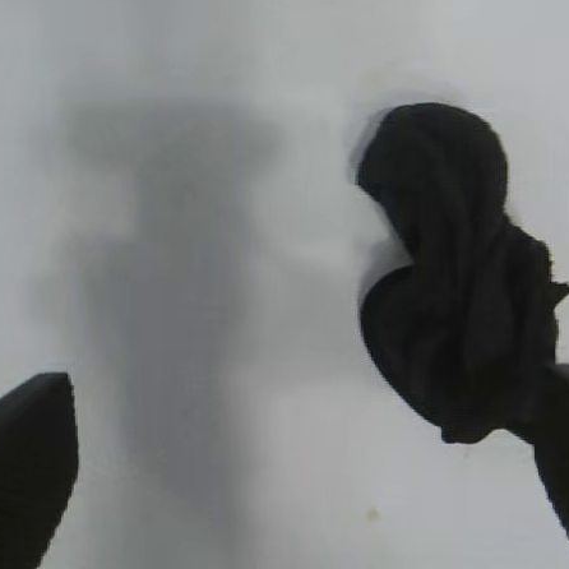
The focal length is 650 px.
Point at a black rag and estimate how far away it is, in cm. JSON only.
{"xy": [461, 329], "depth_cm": 22.4}
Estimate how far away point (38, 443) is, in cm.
10.7
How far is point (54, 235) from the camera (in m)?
0.31
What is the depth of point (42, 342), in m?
0.31
